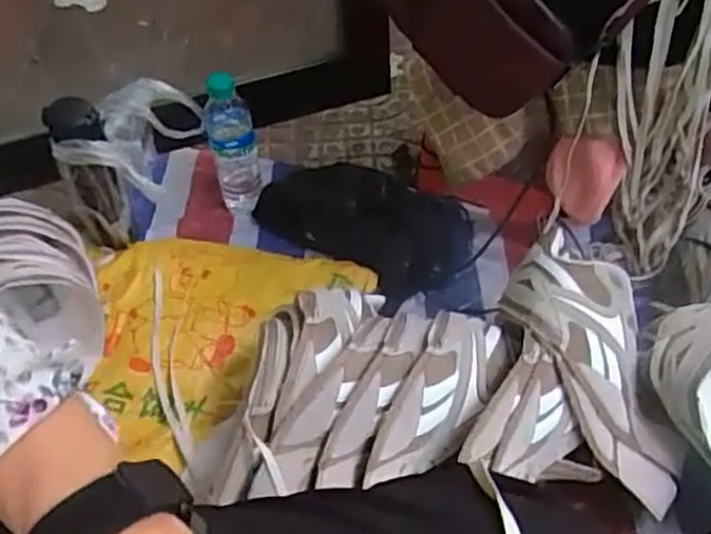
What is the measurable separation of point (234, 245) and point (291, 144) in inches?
10.45

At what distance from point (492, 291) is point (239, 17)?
0.779 m

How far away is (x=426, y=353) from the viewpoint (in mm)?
710

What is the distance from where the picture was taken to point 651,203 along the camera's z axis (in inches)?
37.92

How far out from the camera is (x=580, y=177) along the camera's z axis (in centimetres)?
92.2

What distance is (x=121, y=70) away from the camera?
4.396 feet

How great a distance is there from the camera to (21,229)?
2.889 feet

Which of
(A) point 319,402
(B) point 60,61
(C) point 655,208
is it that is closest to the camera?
(A) point 319,402

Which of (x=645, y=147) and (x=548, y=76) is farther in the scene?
(x=645, y=147)

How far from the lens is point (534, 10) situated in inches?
30.07

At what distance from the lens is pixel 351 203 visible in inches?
40.18

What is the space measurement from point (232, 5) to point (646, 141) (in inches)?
35.16

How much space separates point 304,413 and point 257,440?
0.050 m

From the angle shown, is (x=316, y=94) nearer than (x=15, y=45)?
Yes

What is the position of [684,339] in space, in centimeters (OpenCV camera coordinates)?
(32.5, 7.2, 73.0)

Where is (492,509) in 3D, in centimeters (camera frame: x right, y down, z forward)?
(6.5, 11.5, 35.1)

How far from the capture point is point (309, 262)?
99.1 cm

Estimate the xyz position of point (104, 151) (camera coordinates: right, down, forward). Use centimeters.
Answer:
(-30.6, -14.1, 90.0)

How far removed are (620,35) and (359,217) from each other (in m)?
0.405

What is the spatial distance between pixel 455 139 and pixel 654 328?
0.352 m

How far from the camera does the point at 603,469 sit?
28.38 inches

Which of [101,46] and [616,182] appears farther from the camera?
[101,46]

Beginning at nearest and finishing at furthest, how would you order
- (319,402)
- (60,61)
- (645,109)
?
(319,402) → (645,109) → (60,61)
